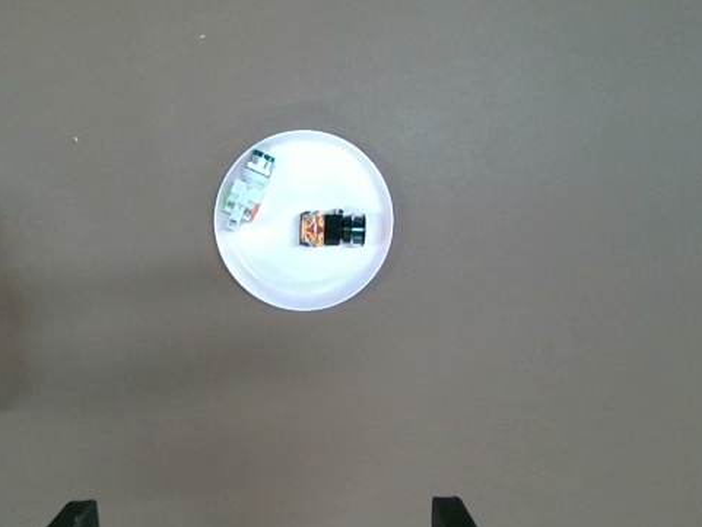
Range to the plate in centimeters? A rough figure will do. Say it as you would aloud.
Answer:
Sixty-one centimetres.
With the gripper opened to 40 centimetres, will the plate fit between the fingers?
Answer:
Yes.
